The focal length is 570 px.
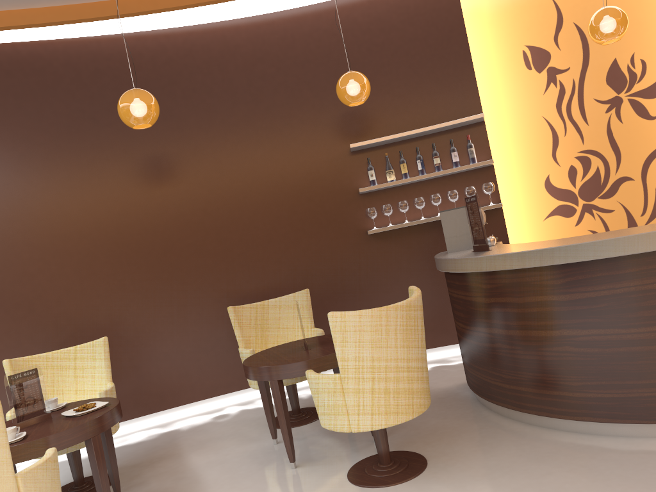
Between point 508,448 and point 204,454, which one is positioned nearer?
point 508,448

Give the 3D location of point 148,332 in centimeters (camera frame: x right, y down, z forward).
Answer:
(-174, 84, 551)

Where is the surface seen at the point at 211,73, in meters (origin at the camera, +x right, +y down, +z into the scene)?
(-1.18, -1.75, 5.75)

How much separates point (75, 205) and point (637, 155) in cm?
555

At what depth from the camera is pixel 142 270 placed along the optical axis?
5528 mm

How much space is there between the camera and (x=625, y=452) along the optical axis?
2941 mm

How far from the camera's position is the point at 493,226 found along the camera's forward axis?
564cm

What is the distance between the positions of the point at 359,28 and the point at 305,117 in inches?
41.7

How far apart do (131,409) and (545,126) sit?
16.8 ft

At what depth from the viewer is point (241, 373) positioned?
571 cm

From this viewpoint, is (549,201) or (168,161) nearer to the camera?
(168,161)

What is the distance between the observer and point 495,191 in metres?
5.61

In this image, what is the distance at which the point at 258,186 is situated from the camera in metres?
5.78

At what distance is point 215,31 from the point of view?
5765mm

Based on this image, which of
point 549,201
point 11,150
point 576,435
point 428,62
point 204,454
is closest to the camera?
point 576,435

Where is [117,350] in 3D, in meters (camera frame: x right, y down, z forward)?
(-2.01, 1.00, 5.42)

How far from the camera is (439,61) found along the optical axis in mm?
5677

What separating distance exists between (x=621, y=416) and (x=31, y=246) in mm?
4924

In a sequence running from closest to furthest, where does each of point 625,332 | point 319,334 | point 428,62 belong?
point 625,332
point 319,334
point 428,62

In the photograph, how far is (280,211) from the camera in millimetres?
5809

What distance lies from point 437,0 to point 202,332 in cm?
404

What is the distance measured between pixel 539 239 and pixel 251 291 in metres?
3.17

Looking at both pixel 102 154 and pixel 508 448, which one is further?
pixel 102 154
